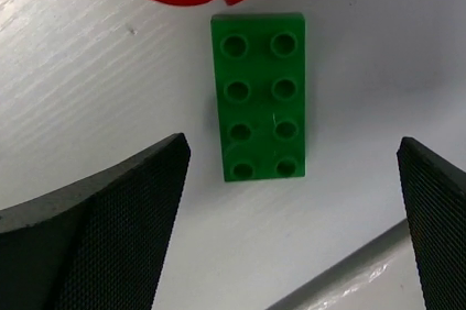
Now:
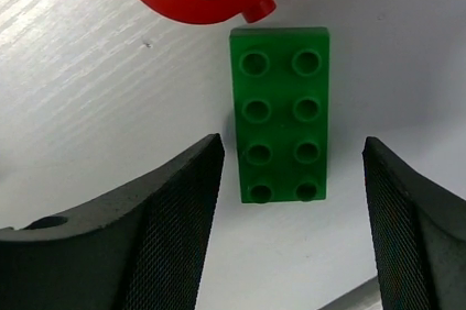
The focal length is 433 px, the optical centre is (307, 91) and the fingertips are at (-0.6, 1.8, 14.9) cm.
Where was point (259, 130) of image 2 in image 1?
[240, 110]
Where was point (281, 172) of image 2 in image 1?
[262, 150]
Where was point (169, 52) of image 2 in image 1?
[152, 38]
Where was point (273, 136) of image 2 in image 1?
[253, 116]
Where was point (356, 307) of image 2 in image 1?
[337, 282]
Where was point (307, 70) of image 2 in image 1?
[285, 52]
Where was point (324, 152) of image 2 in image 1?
[302, 130]
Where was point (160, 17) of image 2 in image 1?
[145, 1]
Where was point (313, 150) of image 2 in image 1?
[291, 128]
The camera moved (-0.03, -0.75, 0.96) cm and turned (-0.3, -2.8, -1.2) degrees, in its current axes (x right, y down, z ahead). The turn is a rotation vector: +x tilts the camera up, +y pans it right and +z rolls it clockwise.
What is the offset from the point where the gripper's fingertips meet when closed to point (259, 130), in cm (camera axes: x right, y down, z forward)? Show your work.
Same point in image 1: (240, 110)
Lens distortion: small
With the camera's turn undone = (240, 110) rotated by (0.3, 2.8, 1.2) degrees = (261, 106)
Shift in y = 106 - 130 = -24 px
Pixels from centre = 106 - 91 = 15 px
Depth = (focal length · move down - pixels from centre · move ahead) / shift = (433 · (-0.75) - 15 · 0.96) / (-24) = (-324.75 - 14.4) / (-24) = -339.15 / (-24) = 14.1 cm
Right of the camera = (x - centre x) · depth / focal length = (259 - 307) · 14.1 / 433 = -1.6 cm
Down from the camera = (y - centre y) · depth / focal length = (130 - 91) · 14.1 / 433 = 1.3 cm
From the fingertips = (right, down, depth) - fingertips = (-1.6, 1.3, 14.1) - (-0.6, 1.8, 14.9) = (-1.0, -0.5, -0.8) cm
Would the fingertips close on that exact spot? yes
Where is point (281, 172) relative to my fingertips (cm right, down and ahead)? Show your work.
Same point in image 1: (262, 150)
Lens distortion: small
With the camera's turn undone = (262, 150) rotated by (0.3, 2.8, 1.2) degrees = (282, 147)
Shift in y = 147 - 172 = -25 px
Pixels from centre = 147 - 91 = 56 px
Depth = (focal length · move down - pixels from centre · move ahead) / shift = (433 · (-0.75) - 56 · 0.96) / (-25) = (-324.75 - 53.76) / (-25) = -378.51 / (-25) = 15.1 cm
Right of the camera = (x - centre x) · depth / focal length = (281 - 307) · 15.1 / 433 = -0.9 cm
Down from the camera = (y - centre y) · depth / focal length = (172 - 91) · 15.1 / 433 = 2.8 cm
From the fingertips = (right, down, depth) - fingertips = (-0.9, 2.8, 15.1) - (-0.6, 1.8, 14.9) = (-0.3, 1.0, 0.2) cm
Would the fingertips close on that exact spot? yes
